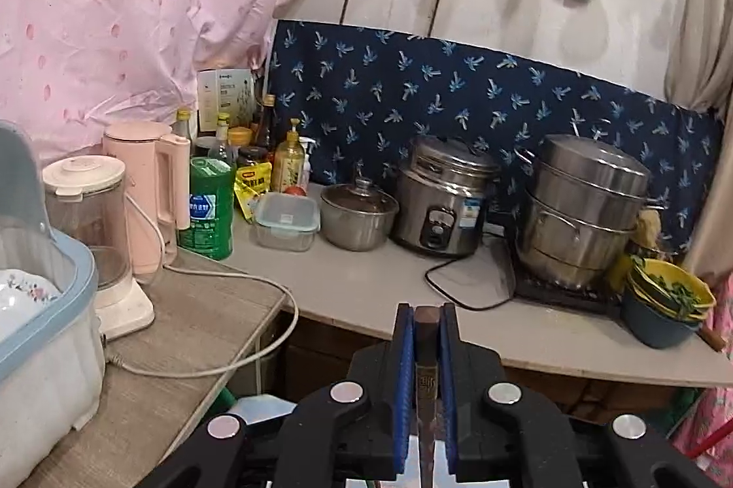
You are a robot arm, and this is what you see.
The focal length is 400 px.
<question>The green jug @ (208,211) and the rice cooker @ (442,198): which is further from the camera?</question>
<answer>rice cooker</answer>
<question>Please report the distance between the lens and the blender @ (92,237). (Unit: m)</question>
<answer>0.411</answer>
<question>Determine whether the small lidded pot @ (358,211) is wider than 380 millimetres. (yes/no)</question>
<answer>no</answer>
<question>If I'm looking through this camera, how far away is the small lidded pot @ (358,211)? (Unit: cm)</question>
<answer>88.8</answer>
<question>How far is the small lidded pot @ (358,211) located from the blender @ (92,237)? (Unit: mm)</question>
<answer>569</answer>
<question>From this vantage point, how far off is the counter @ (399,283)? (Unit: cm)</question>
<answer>83.9</answer>
